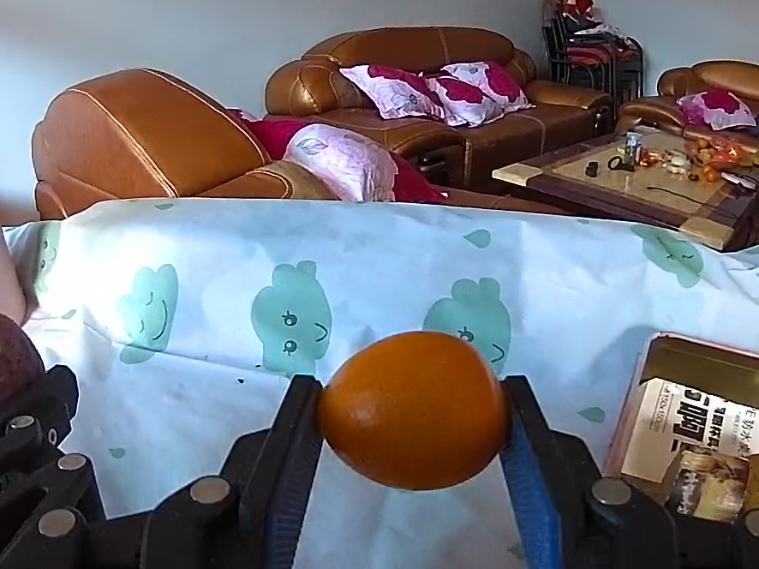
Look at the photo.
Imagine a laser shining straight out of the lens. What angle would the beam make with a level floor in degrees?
29 degrees.
